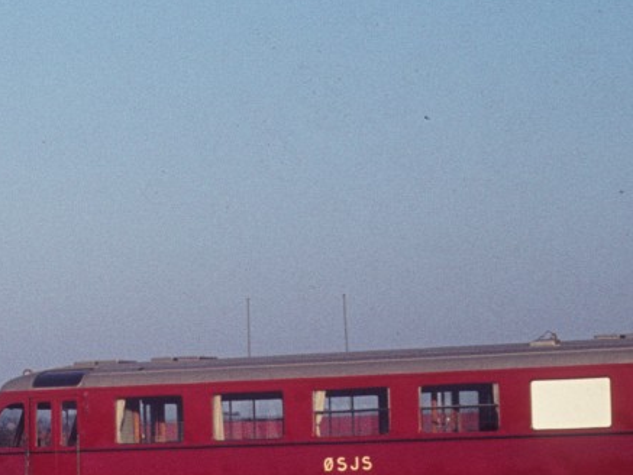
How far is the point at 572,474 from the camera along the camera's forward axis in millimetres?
22408

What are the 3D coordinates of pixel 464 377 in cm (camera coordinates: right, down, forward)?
(177, 168, 2308)

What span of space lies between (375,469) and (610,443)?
287 centimetres

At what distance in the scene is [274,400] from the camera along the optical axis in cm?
2385

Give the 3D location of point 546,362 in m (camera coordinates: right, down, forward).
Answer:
(2.71, 1.48, 22.73)

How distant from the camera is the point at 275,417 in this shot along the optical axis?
23.9 metres

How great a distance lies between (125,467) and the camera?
79.4 ft

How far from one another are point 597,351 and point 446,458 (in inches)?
87.1

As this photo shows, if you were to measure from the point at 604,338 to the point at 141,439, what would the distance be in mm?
5990

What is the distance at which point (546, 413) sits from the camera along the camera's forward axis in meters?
22.7

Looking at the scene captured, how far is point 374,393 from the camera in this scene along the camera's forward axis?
77.0ft

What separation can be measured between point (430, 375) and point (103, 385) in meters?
4.36

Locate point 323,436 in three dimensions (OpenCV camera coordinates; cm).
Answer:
(8, 246, 2361)

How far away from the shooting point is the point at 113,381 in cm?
2451

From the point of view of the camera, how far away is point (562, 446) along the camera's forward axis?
22521mm

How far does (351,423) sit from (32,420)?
4366 mm

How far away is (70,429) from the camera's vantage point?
81.0 feet
